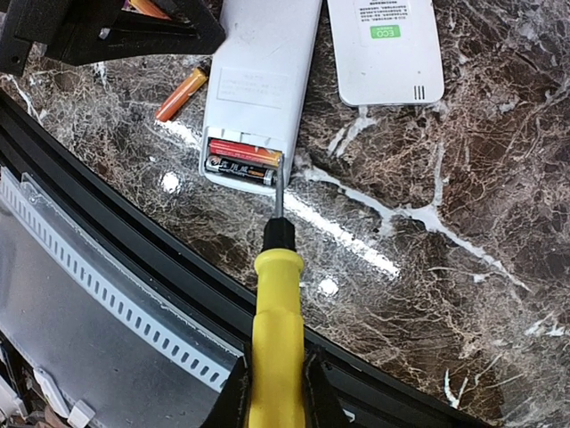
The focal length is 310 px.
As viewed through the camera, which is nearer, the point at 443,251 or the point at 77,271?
the point at 443,251

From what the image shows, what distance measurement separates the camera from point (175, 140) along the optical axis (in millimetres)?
191

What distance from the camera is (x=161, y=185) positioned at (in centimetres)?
20.4

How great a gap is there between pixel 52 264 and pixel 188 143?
22.9cm

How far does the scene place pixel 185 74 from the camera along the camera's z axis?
0.17 metres

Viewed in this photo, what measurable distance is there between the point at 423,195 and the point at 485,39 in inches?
3.96

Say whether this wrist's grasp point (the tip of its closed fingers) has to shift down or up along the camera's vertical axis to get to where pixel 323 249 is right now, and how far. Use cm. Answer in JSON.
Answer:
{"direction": "up", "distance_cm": 3.0}

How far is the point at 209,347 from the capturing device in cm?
23.6

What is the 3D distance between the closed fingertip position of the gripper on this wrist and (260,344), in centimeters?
1.4

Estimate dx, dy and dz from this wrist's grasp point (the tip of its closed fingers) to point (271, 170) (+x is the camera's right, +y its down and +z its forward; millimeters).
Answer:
(-3, -76, 74)

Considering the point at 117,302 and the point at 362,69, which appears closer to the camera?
the point at 362,69

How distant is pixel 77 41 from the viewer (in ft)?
0.32

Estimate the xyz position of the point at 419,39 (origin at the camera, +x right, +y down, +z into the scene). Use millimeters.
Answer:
(70, -86, 122)

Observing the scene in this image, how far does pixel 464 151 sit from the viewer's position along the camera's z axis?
0.15m

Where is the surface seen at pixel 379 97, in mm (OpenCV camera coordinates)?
(51, -57, 136)

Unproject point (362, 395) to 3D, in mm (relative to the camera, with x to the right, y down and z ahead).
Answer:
(71, 150, 217)

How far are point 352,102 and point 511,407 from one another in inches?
11.88

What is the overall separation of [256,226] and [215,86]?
8.9cm

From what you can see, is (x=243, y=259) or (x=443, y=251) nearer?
(x=443, y=251)

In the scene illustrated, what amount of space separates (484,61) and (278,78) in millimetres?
118

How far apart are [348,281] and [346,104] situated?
0.11 m

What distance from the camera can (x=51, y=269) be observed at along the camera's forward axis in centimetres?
27.5

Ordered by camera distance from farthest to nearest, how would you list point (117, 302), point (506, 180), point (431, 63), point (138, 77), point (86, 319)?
point (86, 319) > point (117, 302) > point (138, 77) > point (506, 180) > point (431, 63)

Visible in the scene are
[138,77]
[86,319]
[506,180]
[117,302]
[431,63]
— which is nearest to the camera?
[431,63]

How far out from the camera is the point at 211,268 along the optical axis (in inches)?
8.42

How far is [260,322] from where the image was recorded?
0.09m

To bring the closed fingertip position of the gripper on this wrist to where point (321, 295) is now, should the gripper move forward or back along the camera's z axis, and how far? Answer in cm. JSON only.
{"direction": "forward", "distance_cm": 10.4}
